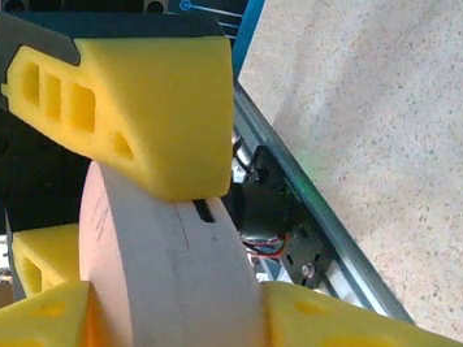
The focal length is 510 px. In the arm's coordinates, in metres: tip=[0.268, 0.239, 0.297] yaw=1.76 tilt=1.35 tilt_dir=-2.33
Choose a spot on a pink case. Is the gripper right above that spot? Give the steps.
Pink case: at (169, 311)
Spot straight below the gripper: right of the image
Error right in the image ≈ 0.016 m (as if seen from straight overhead; perspective puts the point's pixel left of the landing spot)
Error up in the image ≈ -0.002 m
Image right, in the arm's axes = (cos(yaw), sin(yaw)) = (cos(1.76), sin(1.76)) = (-0.188, 0.982)
Image up, in the arm's axes = (-sin(yaw), cos(yaw)) = (-0.982, -0.188)
Move = error right * image right + error up * image up = 0.016 * (-0.188, 0.982) + (-0.002) * (-0.982, -0.188) = (-0.001, 0.016) m
Target = tip + move = (0.268, 0.239) + (-0.001, 0.016) = (0.267, 0.255) m
Length of the move = sqrt((-0.001)^2 + 0.016^2) = 0.016 m
Lined up (within 0.02 m)? 0.016 < 0.02, so yes
